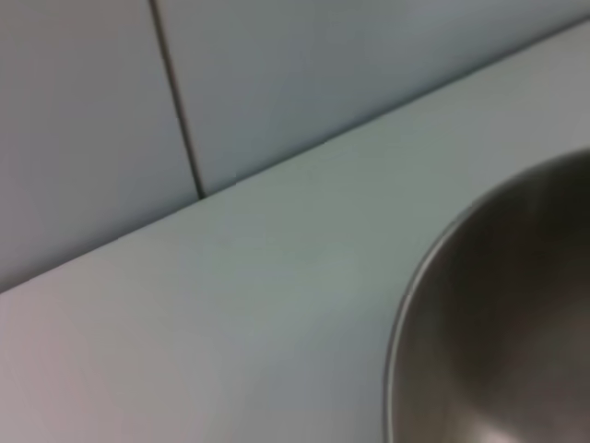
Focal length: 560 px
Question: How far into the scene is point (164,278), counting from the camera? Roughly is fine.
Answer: 0.31 m

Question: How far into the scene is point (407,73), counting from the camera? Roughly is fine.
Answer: 0.37 m

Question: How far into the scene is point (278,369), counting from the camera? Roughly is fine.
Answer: 0.27 m

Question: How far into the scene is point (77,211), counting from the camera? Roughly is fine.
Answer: 0.30 m

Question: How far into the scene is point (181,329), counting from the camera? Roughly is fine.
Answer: 0.29 m

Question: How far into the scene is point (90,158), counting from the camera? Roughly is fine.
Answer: 0.29 m

